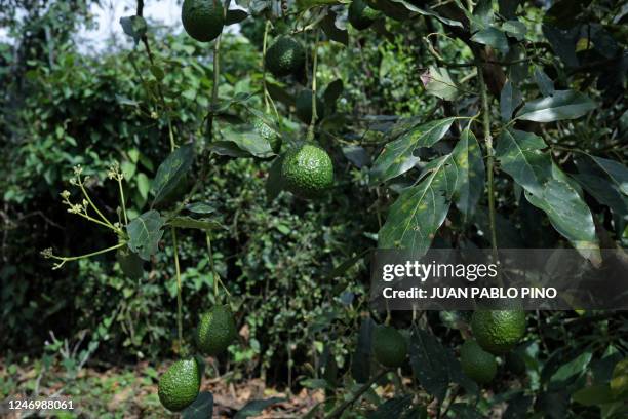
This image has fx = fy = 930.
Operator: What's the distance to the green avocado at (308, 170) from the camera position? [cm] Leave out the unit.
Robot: 125
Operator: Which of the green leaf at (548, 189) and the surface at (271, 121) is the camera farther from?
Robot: surface at (271, 121)
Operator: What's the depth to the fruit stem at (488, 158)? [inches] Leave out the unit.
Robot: 46
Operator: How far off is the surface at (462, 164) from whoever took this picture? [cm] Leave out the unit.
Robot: 119
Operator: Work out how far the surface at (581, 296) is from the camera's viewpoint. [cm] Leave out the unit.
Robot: 165
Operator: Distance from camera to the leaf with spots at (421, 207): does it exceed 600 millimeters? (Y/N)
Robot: Y.
